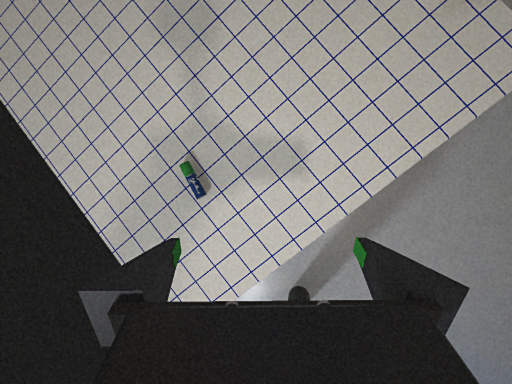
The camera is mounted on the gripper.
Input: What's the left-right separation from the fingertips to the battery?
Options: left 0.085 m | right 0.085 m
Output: left 0.085 m
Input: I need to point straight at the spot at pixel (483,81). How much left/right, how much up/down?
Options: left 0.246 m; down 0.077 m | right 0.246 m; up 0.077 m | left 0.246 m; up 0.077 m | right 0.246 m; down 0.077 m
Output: right 0.246 m; up 0.077 m
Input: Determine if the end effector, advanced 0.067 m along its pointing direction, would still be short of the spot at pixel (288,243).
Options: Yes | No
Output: Yes
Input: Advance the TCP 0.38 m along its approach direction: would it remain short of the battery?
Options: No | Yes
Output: No
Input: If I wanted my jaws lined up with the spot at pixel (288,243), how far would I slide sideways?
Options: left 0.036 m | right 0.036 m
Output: right 0.036 m
